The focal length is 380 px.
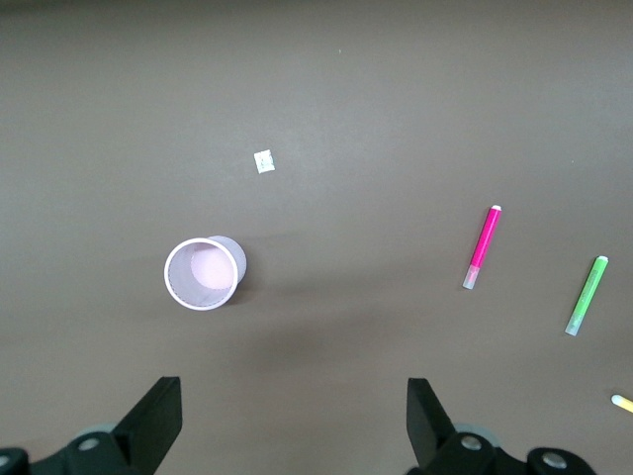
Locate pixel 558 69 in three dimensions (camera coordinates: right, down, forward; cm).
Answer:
(35.3, -25.4, 56.2)

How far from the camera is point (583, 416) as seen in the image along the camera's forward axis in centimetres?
62.0

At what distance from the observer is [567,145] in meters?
0.575

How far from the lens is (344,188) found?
0.563 m

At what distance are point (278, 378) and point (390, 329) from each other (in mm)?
187

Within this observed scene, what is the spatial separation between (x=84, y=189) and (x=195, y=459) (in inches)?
17.32

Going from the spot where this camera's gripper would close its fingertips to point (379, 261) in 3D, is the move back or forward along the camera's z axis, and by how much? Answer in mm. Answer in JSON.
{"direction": "forward", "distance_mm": 412}

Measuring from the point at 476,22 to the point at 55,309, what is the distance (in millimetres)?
741

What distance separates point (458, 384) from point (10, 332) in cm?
68.0

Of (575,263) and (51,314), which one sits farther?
(575,263)

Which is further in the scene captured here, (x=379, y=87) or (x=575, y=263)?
(x=575, y=263)

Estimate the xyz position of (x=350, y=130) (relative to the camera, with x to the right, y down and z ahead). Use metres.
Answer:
(0.045, -0.162, 0.555)

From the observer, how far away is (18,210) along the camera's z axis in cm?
54.1

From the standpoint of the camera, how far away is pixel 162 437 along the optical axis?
0.438ft

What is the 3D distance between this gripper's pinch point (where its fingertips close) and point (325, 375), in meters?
0.449

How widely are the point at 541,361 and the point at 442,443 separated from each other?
60.4 centimetres

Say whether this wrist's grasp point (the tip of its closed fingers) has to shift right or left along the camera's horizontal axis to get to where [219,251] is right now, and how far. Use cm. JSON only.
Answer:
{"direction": "left", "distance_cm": 13.2}

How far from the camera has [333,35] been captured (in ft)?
1.772

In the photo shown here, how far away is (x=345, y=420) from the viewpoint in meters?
0.598

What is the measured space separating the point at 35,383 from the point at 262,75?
56.4 centimetres

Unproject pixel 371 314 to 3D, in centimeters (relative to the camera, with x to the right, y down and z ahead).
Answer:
(7.9, 11.0, 58.3)

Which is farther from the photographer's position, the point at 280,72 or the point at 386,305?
the point at 386,305

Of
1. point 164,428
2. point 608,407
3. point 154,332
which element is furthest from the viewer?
point 608,407

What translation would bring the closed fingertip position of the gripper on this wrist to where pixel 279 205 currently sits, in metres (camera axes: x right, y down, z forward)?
(-0.048, -0.115, 0.396)

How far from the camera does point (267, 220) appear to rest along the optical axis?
561 mm

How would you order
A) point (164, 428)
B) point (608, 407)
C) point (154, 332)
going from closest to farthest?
point (164, 428)
point (154, 332)
point (608, 407)

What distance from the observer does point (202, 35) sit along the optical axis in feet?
1.741
